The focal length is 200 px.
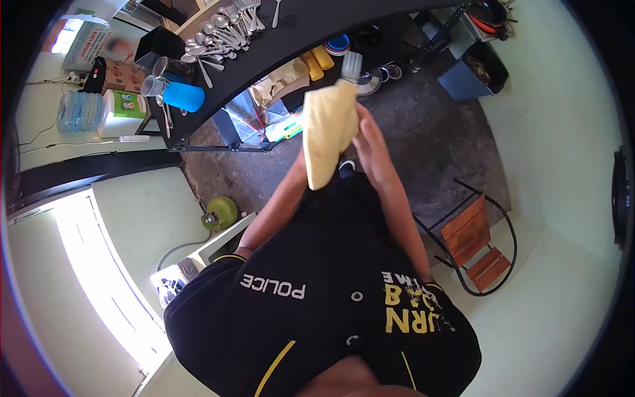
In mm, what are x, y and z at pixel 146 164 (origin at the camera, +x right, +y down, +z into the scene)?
(-1428, -273, 1224)

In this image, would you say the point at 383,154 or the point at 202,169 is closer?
the point at 383,154

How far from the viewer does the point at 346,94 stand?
0.910 ft

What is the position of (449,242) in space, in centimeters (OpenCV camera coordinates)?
(85.5, 29.2, 109.7)

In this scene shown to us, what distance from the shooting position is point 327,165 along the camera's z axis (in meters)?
0.32

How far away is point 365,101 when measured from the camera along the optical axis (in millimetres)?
1343

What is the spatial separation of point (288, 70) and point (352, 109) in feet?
2.05

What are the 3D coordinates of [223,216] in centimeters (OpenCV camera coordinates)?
(-70.7, 14.2, 139.3)

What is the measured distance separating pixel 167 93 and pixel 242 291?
0.48 metres

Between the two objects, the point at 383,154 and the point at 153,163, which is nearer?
the point at 383,154

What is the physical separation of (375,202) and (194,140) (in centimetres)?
166.9

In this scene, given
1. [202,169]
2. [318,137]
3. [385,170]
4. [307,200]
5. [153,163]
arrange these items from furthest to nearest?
[202,169]
[153,163]
[307,200]
[385,170]
[318,137]

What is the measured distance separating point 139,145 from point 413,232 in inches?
69.81

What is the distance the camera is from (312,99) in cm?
29.3

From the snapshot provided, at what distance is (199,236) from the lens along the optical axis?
1283mm

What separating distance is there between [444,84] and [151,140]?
2.37 metres

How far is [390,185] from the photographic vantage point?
1.148 feet

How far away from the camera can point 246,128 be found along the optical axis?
88.4cm

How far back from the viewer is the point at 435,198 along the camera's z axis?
1.45 m

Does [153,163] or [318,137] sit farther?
[153,163]

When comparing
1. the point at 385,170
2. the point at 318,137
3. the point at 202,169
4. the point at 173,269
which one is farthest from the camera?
the point at 202,169

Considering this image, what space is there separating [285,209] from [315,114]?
7.21 inches

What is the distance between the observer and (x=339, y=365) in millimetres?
131
